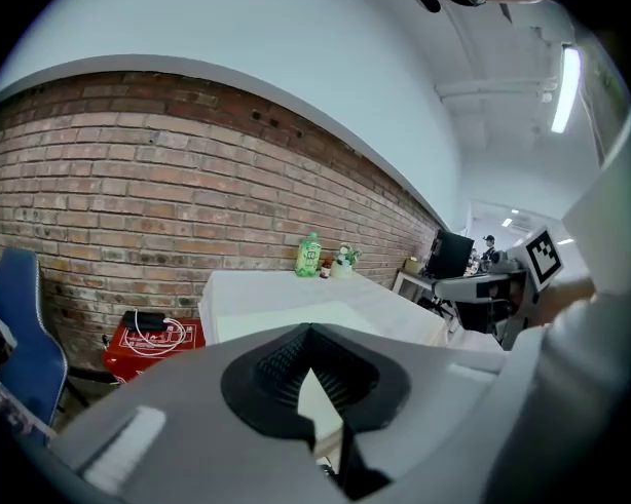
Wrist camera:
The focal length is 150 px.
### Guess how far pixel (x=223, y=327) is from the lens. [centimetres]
23.2 centimetres

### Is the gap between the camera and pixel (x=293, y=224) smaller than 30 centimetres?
no

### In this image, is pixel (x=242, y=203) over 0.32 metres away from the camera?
yes

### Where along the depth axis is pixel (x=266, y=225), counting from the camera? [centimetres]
61.4 centimetres

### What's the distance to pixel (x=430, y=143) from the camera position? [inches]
40.6 inches

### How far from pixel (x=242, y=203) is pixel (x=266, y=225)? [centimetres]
13.1 centimetres

